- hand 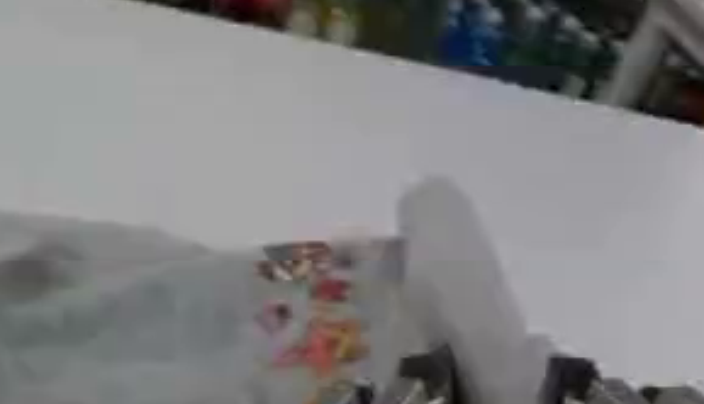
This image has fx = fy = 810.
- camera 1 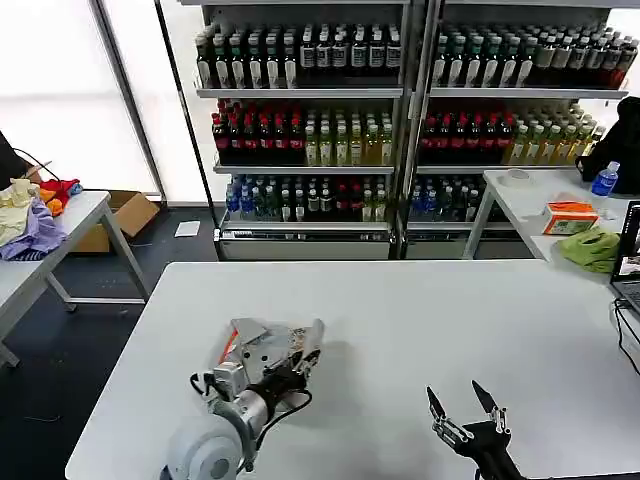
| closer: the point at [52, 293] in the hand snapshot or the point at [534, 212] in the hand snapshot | The point at [52, 293] in the hand snapshot. |
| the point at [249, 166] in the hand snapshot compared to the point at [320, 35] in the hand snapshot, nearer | The point at [249, 166] in the hand snapshot. |
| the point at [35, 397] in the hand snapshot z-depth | 27.4 cm. |
